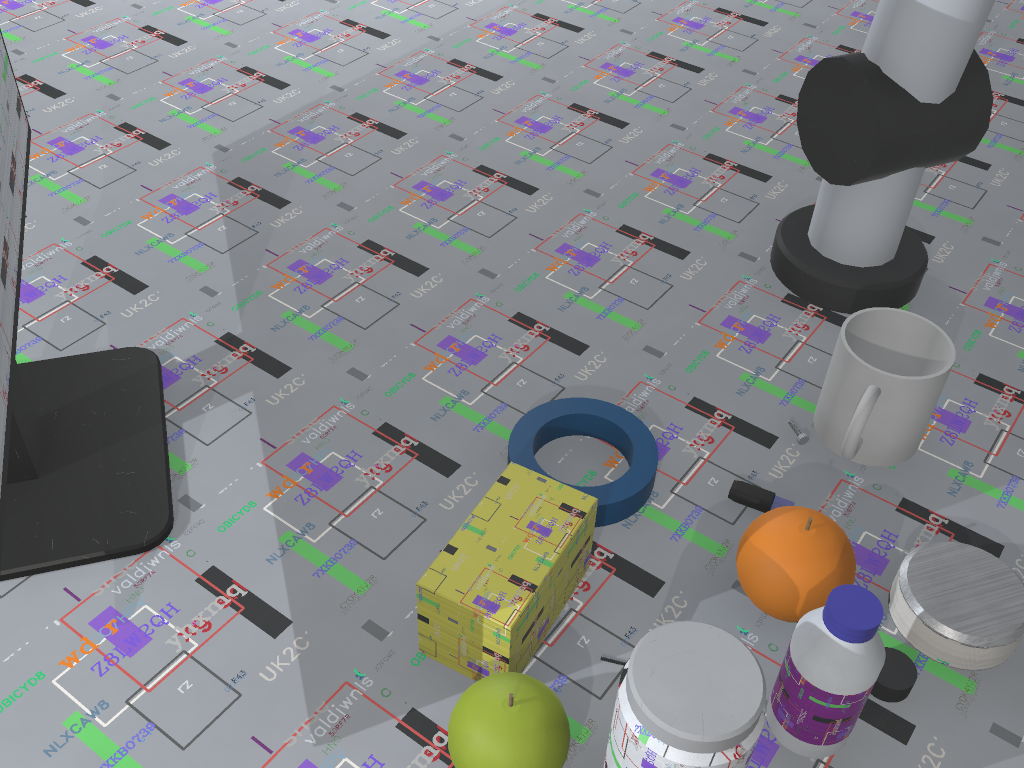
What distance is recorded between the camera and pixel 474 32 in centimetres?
137.6

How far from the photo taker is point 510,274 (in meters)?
0.990

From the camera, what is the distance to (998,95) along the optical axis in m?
1.295

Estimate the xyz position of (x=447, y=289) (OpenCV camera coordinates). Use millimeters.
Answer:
(-59, -86, 970)

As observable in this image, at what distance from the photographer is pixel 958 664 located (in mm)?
682

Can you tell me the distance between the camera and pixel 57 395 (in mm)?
835

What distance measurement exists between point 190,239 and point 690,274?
0.477m

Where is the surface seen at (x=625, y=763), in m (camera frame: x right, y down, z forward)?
(0.058, 0.195, 0.546)

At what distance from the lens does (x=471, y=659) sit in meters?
0.657

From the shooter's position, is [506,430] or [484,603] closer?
[484,603]

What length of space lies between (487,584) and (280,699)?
0.150 metres

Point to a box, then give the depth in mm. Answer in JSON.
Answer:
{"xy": [505, 574], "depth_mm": 642}

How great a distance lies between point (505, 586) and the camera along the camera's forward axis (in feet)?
2.086

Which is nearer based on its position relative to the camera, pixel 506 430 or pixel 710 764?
pixel 710 764

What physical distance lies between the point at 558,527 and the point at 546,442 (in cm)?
16.3

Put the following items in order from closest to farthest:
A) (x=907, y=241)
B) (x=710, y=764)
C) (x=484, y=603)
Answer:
1. (x=710, y=764)
2. (x=484, y=603)
3. (x=907, y=241)

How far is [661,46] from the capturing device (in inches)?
53.71

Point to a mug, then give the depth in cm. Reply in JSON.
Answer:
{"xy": [879, 392], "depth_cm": 77.0}

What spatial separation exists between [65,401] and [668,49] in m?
0.881
